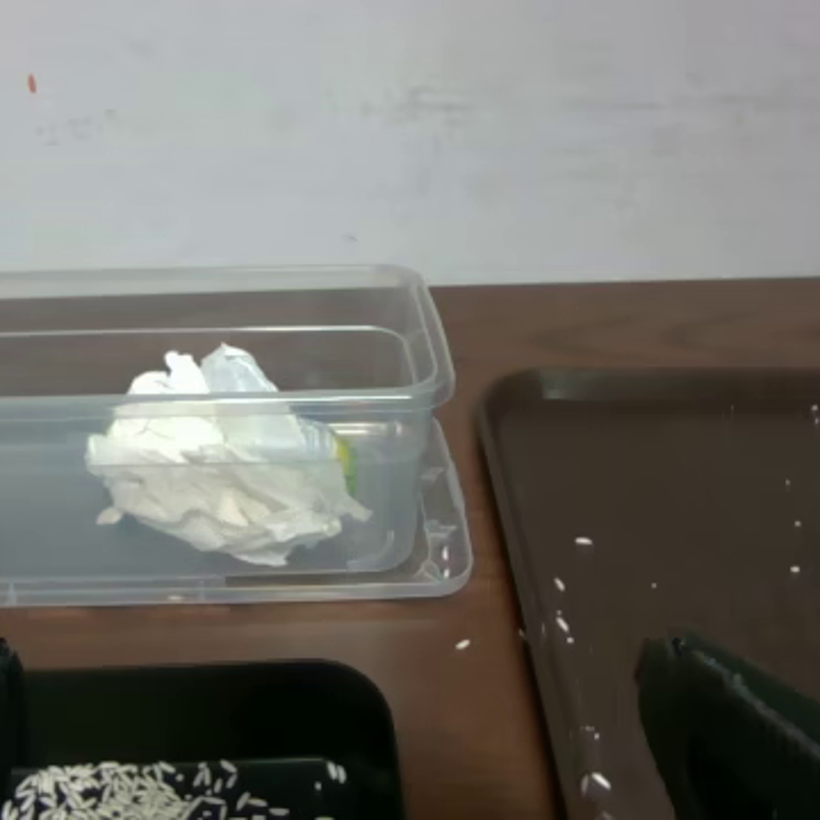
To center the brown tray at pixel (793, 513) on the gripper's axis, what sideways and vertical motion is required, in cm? Right: 22.9cm and down: 13.1cm
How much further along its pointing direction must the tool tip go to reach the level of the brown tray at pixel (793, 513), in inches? 9.1in
